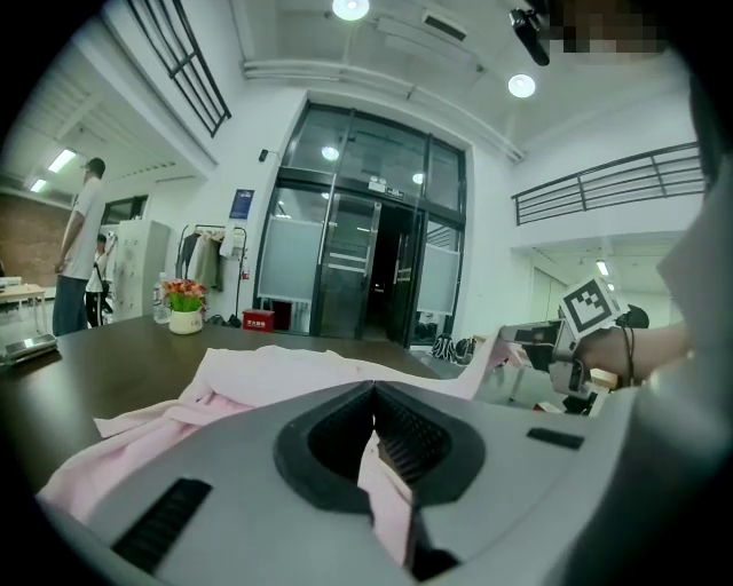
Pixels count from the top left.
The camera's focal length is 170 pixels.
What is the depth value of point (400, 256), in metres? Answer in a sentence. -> Along the camera's viewing axis, point (400, 256) is 3.36 m out.
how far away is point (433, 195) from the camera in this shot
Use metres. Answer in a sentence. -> From the look of it, point (433, 195) is 3.00 m from the camera.
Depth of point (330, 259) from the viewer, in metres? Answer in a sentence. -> Measured from the camera, point (330, 259) is 2.60 m away.
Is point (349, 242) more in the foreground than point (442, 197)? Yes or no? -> Yes.
